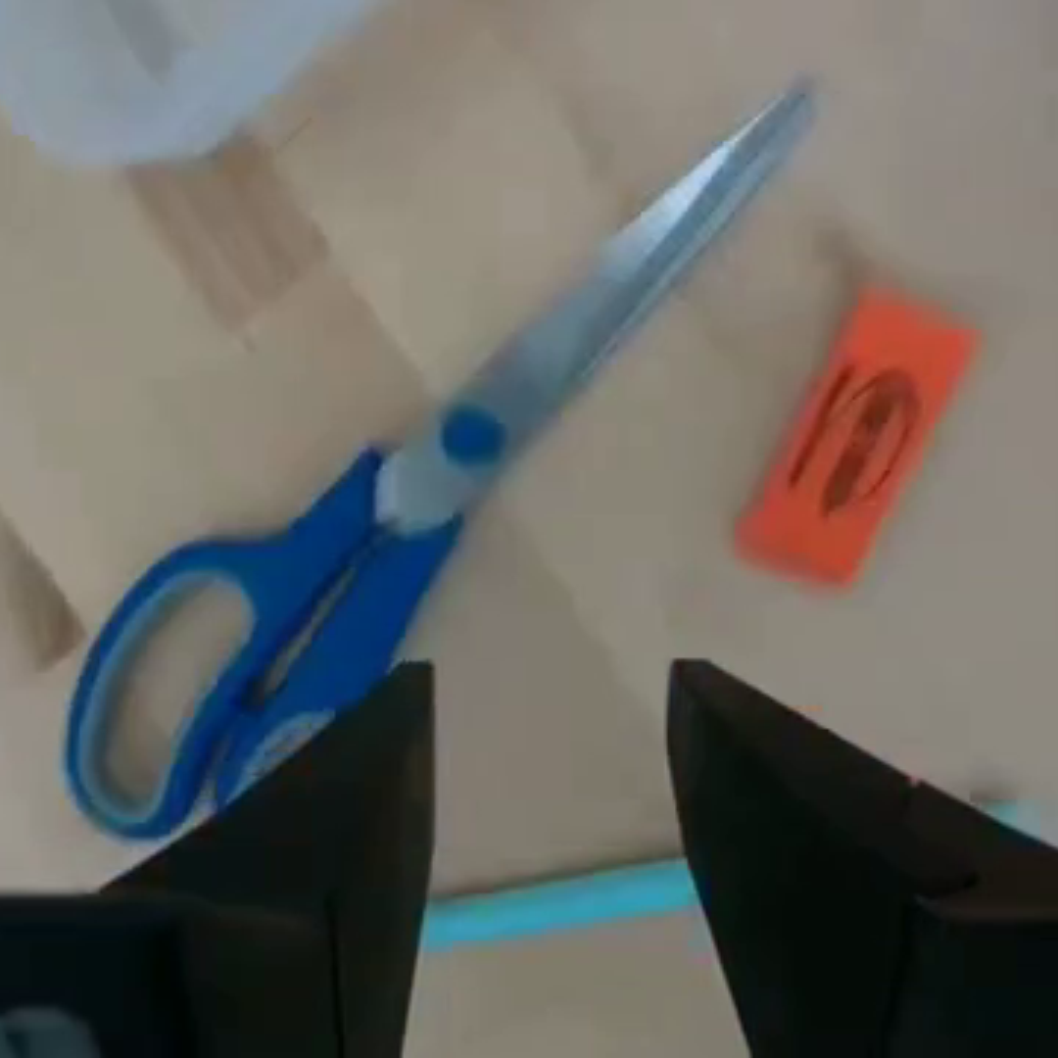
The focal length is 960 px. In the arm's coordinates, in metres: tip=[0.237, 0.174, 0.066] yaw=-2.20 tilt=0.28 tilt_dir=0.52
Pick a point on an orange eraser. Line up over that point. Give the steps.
Orange eraser: at (859, 433)
Going straight down, the gripper lands at: (612, 542)
Error right in the image ~ 0.042 m
Error up in the image ~ 0.023 m
Image right, in the arm's axes = (cos(yaw), sin(yaw)) = (cos(-2.20), sin(-2.20)) = (-0.589, -0.808)
Image up, in the arm's axes = (-sin(yaw), cos(yaw)) = (0.808, -0.589)
Move = error right * image right + error up * image up = 0.042 * (-0.589, -0.808) + 0.023 * (0.808, -0.589) = (-0.006, -0.047) m
New position = tip + move = (0.237, 0.174) + (-0.006, -0.047) = (0.231, 0.127) m
Distance to move = sqrt((-0.006)**2 + (-0.047)**2) = 0.047 m
Lined up before moving (within 0.02 m)? 0.047 >= 0.02, so no
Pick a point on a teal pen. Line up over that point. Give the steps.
Teal pen: at (539, 900)
Going straight down, the gripper lands at: (612, 542)
Error right in the image ~ -0.010 m
Error up in the image ~ -0.076 m
Image right, in the arm's axes = (cos(yaw), sin(yaw)) = (cos(-2.20), sin(-2.20)) = (-0.589, -0.808)
Image up, in the arm's axes = (-sin(yaw), cos(yaw)) = (0.808, -0.589)
Move = error right * image right + error up * image up = -0.010 * (-0.589, -0.808) + (-0.076) * (0.808, -0.589) = (-0.056, 0.053) m
New position = tip + move = (0.237, 0.174) + (-0.056, 0.053) = (0.181, 0.227) m
Distance to move = sqrt((-0.056)**2 + 0.053**2) = 0.077 m
Lined up before moving (within 0.02 m)? 0.077 >= 0.02, so no
